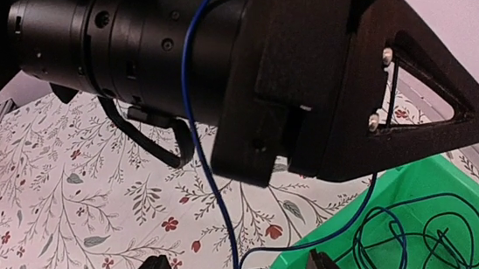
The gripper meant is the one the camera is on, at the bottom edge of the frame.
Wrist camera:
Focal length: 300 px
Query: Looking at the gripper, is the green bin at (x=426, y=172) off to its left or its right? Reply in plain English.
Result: From the hand's current position, the green bin at (x=426, y=172) is to the right.
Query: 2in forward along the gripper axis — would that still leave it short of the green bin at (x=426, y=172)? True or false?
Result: True.
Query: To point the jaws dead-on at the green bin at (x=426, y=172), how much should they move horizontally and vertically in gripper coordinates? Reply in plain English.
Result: Aligning the claw with the green bin at (x=426, y=172) in the tool frame takes 5.8in right and 1.4in down.
